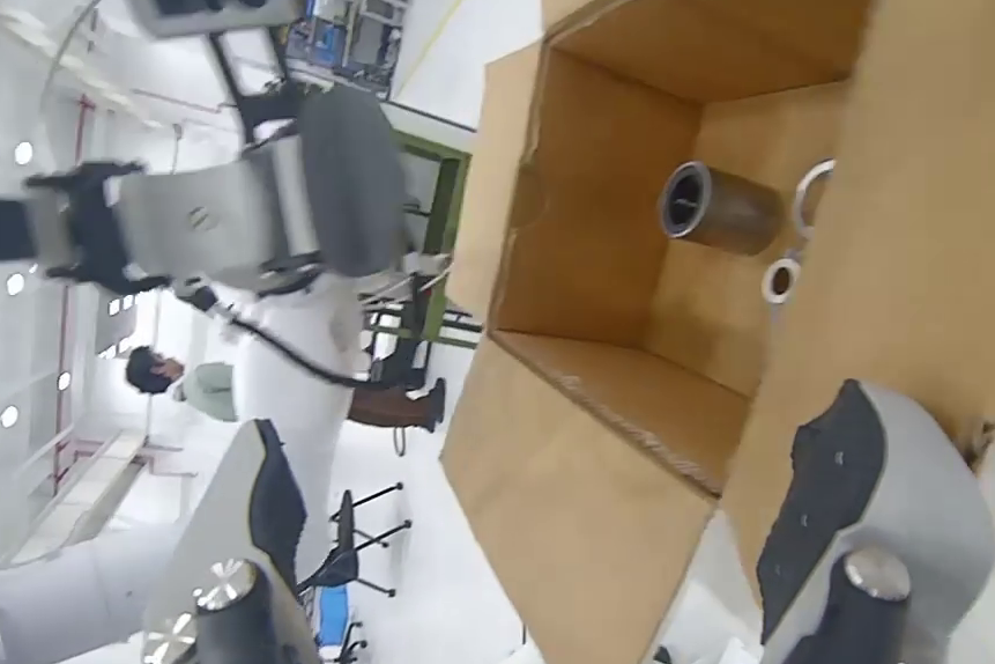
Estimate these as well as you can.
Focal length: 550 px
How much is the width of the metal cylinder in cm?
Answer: 5.0 centimetres.
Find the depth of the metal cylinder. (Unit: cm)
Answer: 36.3 centimetres.
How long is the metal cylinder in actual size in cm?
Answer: 9.0 centimetres.
